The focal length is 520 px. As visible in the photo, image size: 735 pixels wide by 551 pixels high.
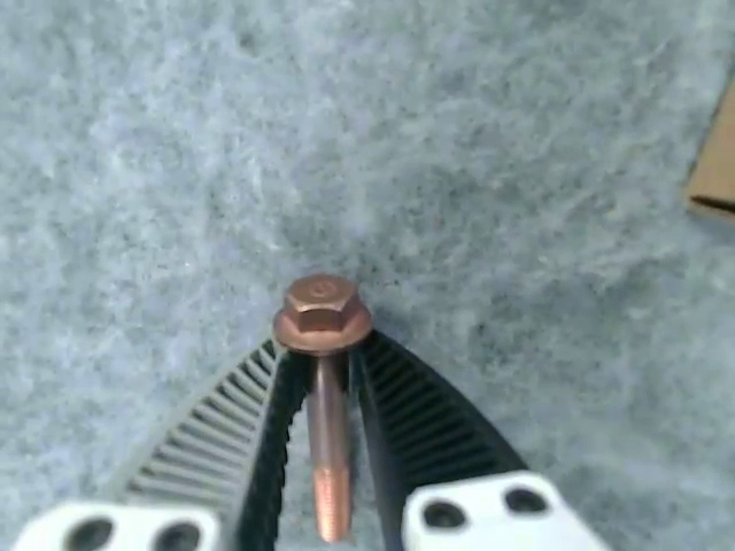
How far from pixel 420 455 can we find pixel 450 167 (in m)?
0.07

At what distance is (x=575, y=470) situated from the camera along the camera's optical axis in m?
0.14

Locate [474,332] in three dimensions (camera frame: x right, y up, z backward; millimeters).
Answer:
(27, -13, -131)

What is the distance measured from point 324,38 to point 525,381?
0.315 ft

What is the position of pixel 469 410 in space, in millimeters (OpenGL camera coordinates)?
(19, -24, -97)

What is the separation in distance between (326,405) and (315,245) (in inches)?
1.50

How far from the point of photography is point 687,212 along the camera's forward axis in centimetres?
12.5

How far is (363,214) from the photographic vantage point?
0.406 feet

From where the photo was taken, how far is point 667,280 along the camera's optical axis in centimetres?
12.8

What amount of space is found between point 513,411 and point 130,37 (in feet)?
0.42

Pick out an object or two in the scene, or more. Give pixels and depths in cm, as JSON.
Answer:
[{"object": "cardboard box", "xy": [718, 161], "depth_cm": 11.5}, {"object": "bolt", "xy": [330, 426], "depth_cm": 12.3}]

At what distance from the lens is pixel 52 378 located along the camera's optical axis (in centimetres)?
13.3

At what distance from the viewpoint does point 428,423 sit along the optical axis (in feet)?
0.31

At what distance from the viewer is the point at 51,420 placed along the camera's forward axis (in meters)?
0.14

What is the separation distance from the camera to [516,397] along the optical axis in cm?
13.6
